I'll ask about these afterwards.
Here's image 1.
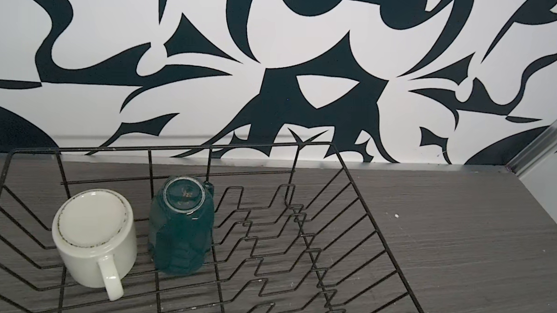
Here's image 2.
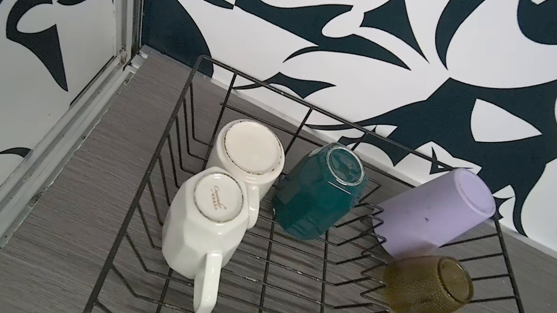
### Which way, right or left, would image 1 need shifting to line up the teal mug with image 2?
right

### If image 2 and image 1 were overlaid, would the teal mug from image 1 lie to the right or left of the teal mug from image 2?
left

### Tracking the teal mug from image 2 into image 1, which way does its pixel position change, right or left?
left

